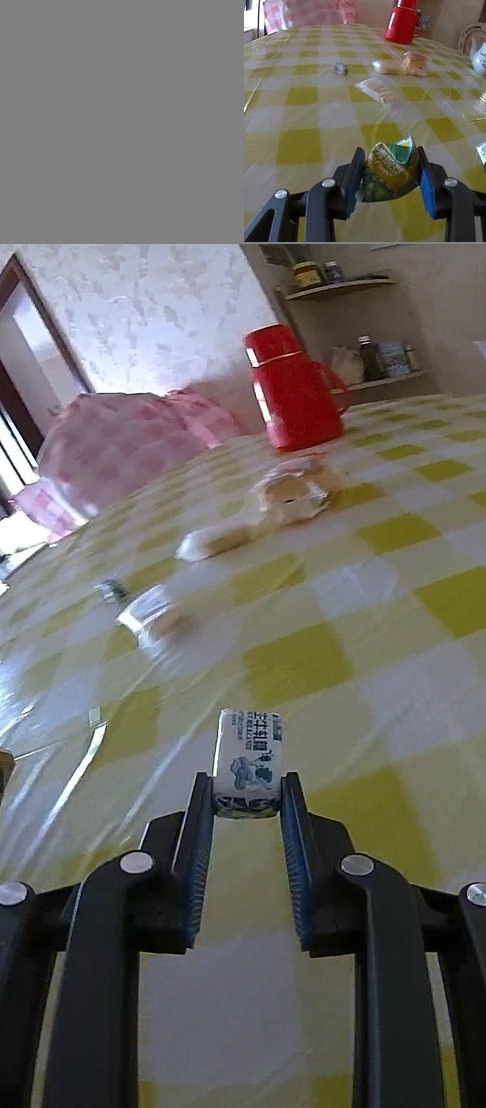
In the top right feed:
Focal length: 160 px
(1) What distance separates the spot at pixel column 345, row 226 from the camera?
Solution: It's about 0.129 meters away.
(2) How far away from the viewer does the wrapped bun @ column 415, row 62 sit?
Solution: Around 0.388 meters.
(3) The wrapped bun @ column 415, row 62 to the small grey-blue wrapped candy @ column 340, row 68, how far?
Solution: Around 0.191 meters.
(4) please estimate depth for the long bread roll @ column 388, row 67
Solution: 0.381 meters or so.
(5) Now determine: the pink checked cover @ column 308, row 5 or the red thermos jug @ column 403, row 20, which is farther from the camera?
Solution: My answer is the pink checked cover.
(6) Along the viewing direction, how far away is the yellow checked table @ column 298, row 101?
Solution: The camera is 0.258 meters from the yellow checked table @ column 298, row 101.
